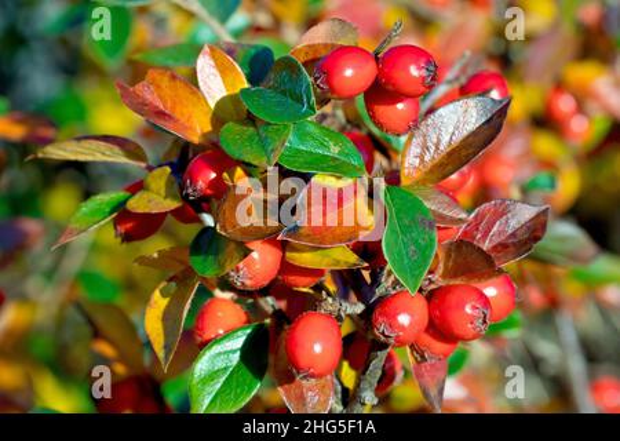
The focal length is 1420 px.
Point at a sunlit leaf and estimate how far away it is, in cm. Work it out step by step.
Position in the image: (94, 150)
Endpoints: (31, 155), (145, 153)
Size in pixels = √((145 - 31)² + (155 - 153)²) = 114 px
Actual size ≈ 1.9 cm
Depth = focal length · actual size / size in pixels = 1420 · 1.9 / 114 = 23.7 cm
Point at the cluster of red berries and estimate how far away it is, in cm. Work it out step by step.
Position in the image: (380, 81)
Endpoints: (316, 68), (427, 91)
Size in pixels = √((427 - 316)² + (91 - 68)²) = 113 px
Actual size ≈ 1.7 cm
Depth = focal length · actual size / size in pixels = 1420 · 1.7 / 113 = 21.4 cm
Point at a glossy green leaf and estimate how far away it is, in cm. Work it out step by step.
Position in the image: (408, 236)
Endpoints: (400, 188), (415, 291)
Size in pixels = √((415 - 400)² + (291 - 188)²) = 104 px
Actual size ≈ 1.5 cm
Depth = focal length · actual size / size in pixels = 1420 · 1.5 / 104 = 20.5 cm
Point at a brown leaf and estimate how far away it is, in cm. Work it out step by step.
Position in the image: (451, 138)
Endpoints: (401, 175), (509, 98)
Size in pixels = √((509 - 401)² + (175 - 98)²) = 133 px
Actual size ≈ 2.1 cm
Depth = focal length · actual size / size in pixels = 1420 · 2.1 / 133 = 22.4 cm
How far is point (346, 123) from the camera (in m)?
0.25
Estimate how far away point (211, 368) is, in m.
0.23
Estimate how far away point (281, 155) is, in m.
0.21
